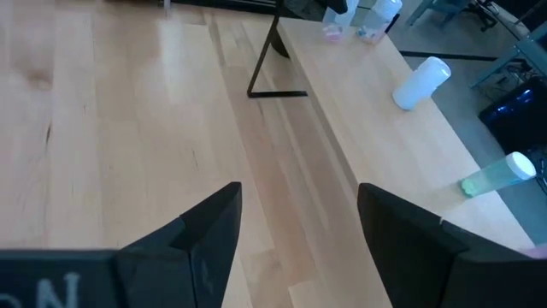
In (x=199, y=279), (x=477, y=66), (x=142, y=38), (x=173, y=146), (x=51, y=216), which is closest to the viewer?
(x=199, y=279)

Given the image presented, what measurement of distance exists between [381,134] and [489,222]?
0.152 m

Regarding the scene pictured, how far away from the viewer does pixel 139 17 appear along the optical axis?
0.482 metres

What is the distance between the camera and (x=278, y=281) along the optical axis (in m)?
0.334

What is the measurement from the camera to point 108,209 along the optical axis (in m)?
0.309

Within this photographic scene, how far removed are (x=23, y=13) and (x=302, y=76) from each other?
16.78 inches

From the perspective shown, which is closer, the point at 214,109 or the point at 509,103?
the point at 214,109

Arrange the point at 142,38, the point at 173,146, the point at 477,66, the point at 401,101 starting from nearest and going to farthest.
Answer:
1. the point at 401,101
2. the point at 173,146
3. the point at 142,38
4. the point at 477,66

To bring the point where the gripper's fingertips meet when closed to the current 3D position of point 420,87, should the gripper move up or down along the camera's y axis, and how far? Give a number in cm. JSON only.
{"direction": "up", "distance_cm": 9.5}

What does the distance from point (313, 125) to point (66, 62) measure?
1.277ft

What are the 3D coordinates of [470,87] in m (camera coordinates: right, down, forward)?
(2.057, -0.668, 2.856)

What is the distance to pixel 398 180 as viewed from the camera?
285mm

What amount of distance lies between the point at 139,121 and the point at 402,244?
0.382 m

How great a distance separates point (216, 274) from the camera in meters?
0.078

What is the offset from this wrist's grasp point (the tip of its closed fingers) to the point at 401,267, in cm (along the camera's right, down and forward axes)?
(2.5, 1.4, -3.2)

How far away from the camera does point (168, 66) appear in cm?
44.8

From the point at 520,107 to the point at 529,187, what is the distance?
0.692m

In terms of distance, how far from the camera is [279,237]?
36.4 centimetres

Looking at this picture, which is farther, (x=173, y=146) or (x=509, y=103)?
(x=509, y=103)

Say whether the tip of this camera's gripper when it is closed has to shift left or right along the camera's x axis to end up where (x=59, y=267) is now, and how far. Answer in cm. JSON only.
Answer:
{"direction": "left", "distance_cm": 3.7}

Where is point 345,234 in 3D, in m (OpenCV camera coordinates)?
(0.104, 0.122, 0.401)

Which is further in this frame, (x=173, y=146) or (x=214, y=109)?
(x=214, y=109)

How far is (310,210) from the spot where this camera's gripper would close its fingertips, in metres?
0.304

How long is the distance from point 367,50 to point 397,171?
20.3 cm

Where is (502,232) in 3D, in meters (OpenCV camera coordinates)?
(0.252, 0.089, 0.300)

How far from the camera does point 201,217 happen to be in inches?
2.98

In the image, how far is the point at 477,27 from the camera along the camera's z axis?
13.299 feet
